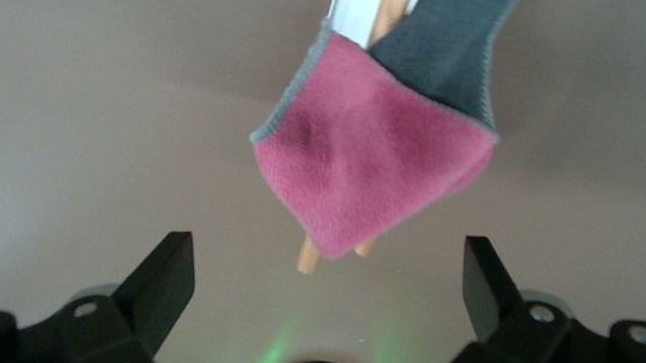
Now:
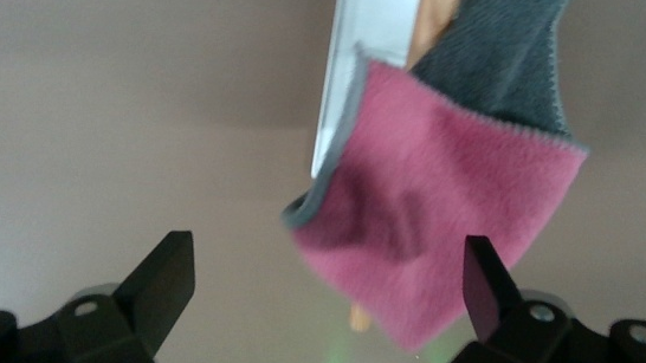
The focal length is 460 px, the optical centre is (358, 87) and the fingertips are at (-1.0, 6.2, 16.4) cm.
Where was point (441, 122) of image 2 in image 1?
[383, 91]
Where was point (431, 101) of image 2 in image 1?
[378, 73]
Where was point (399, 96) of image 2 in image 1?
[351, 62]
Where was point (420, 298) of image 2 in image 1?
[343, 216]
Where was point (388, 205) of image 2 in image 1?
[328, 140]
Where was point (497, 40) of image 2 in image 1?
[435, 37]
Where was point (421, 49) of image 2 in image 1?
[378, 35]
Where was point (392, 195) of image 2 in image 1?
[332, 133]
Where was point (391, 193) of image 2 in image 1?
[332, 131]
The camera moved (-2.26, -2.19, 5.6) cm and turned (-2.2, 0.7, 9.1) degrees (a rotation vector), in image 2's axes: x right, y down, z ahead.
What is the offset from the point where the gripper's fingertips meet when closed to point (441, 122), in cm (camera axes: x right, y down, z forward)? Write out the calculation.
Same point in image 1: (383, 91)
Lens distortion: small
Without the rotation = (383, 91) rotated by (2.2, -0.7, -9.1) degrees = (376, 70)
Parallax in x = 376 - 441 = -65 px
Pixels from centre = 376 - 358 = 18 px
Depth = (focal length * move right - pixels from centre * move ahead) / parallax = (460 * (-2.26) - 18 * 5.6) / (-65) = (-1039.6 - 100.8) / (-65) = -1140.4 / (-65) = 17.5 cm
Right of the camera = (x - centre x) * depth / focal length = (441 - 358) * 17.5 / 460 = 3.2 cm
Down from the camera = (y - centre y) * depth / focal length = (122 - 87) * 17.5 / 460 = 1.3 cm
From the fingertips = (right, down, depth) - fingertips = (3.2, 1.3, 17.5) - (-1.0, 6.2, 16.4) = (4.2, -4.9, 1.1) cm
Is that point where the fingertips would close? no
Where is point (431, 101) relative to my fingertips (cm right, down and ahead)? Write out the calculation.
Same point in image 1: (378, 73)
Lens distortion: small
Without the rotation = (378, 73) rotated by (2.2, -0.7, -9.1) degrees = (369, 53)
Parallax in x = 369 - 431 = -62 px
Pixels from centre = 369 - 358 = 11 px
Depth = (focal length * move right - pixels from centre * move ahead) / parallax = (460 * (-2.26) - 11 * 5.6) / (-62) = (-1039.6 - 61.6) / (-62) = -1101.2 / (-62) = 17.8 cm
Right of the camera = (x - centre x) * depth / focal length = (431 - 358) * 17.8 / 460 = 2.8 cm
Down from the camera = (y - centre y) * depth / focal length = (101 - 87) * 17.8 / 460 = 0.5 cm
From the fingertips = (right, down, depth) - fingertips = (2.8, 0.5, 17.8) - (-1.0, 6.2, 16.4) = (3.8, -5.7, 1.4) cm
Is that point where the fingertips would close? no
